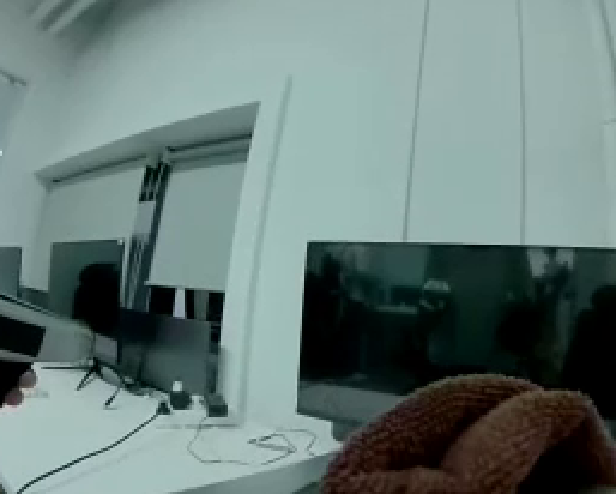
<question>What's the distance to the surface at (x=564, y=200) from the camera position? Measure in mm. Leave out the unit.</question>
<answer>717</answer>
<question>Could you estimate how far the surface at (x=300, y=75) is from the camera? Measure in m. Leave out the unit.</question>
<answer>1.256</answer>
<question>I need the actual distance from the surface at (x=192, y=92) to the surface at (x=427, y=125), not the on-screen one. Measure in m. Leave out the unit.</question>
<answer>1.093</answer>
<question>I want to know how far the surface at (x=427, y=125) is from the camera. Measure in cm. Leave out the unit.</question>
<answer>95.4</answer>
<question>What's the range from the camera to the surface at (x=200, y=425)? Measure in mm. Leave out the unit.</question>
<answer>876</answer>
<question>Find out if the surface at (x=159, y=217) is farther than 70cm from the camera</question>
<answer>yes</answer>
